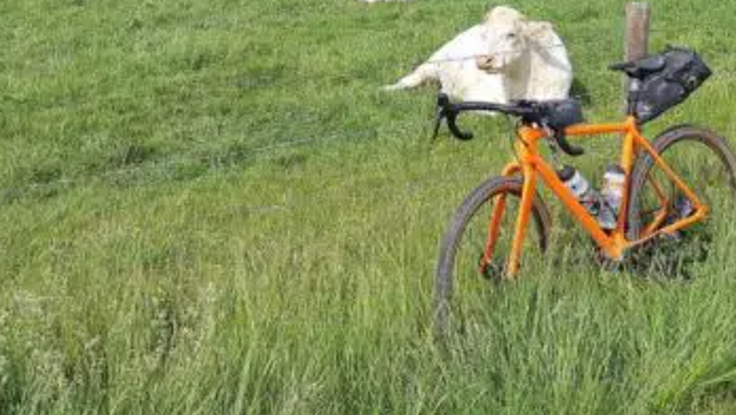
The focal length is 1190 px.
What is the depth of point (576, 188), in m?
5.34
